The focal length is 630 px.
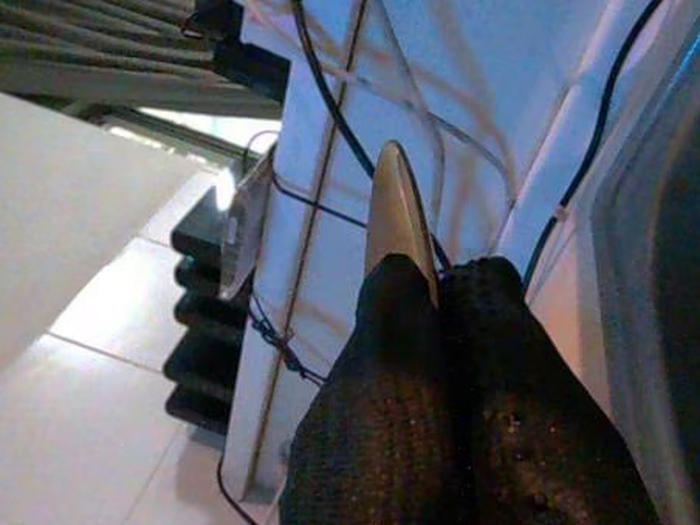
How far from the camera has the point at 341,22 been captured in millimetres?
434

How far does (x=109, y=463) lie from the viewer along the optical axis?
0.912 meters

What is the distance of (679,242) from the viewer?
318 millimetres

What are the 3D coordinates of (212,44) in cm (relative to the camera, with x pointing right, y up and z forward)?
(-12.0, 19.3, 54.9)

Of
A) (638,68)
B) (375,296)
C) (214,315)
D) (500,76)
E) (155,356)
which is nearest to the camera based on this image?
(375,296)

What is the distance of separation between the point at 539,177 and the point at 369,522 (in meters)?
0.463

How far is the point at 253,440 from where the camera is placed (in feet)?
2.687

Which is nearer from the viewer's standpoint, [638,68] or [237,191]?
[638,68]

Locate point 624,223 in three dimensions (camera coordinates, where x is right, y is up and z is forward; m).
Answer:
(0.164, 0.023, 0.357)

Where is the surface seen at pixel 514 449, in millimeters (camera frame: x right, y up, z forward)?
(16, -18, 60)

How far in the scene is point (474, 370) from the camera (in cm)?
7.0

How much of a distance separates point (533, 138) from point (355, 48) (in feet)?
0.507

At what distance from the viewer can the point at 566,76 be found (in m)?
0.439

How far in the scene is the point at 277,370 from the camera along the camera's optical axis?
72.0cm

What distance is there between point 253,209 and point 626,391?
0.342 meters

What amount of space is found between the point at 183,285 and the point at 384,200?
2.181 ft

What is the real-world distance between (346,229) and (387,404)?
510mm

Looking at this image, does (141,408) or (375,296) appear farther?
(141,408)

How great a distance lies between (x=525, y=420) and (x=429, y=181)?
0.468 m

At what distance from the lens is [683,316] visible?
29.2 centimetres

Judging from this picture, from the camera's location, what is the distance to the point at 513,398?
0.211 feet

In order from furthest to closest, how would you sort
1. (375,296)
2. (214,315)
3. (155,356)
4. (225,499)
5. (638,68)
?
1. (155,356)
2. (225,499)
3. (214,315)
4. (638,68)
5. (375,296)

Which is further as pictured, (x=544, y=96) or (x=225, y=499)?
(x=225, y=499)
